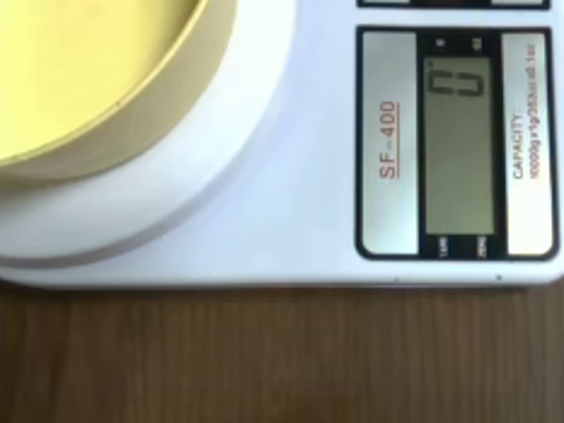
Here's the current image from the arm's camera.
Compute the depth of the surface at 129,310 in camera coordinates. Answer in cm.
24.4 centimeters
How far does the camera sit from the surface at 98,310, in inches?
9.7 inches
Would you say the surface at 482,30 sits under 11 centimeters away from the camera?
nope
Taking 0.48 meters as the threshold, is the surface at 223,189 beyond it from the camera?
nope
